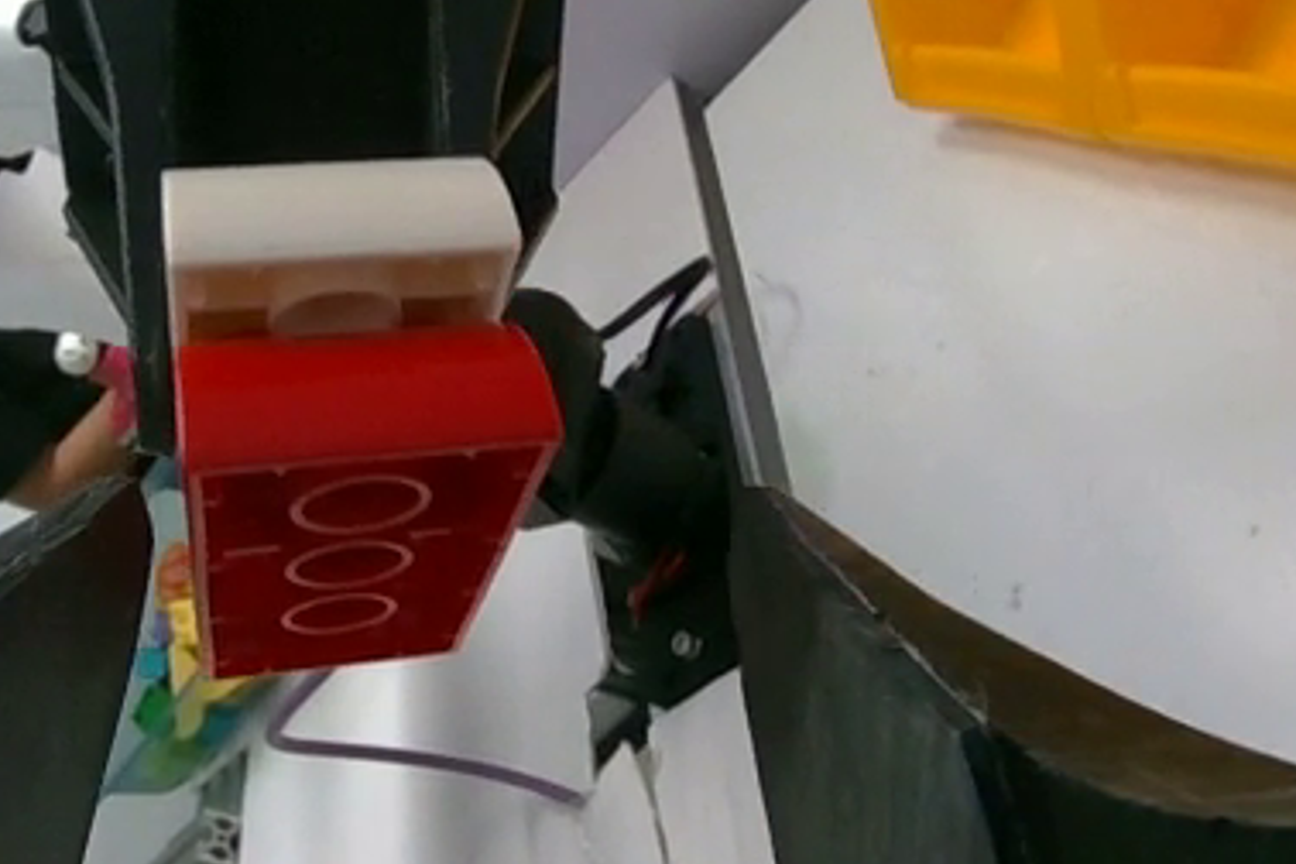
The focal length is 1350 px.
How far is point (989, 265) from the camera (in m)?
0.535
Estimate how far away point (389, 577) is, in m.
0.137
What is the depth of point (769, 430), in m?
0.607
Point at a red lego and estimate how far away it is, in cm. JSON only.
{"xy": [361, 468], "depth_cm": 11.5}
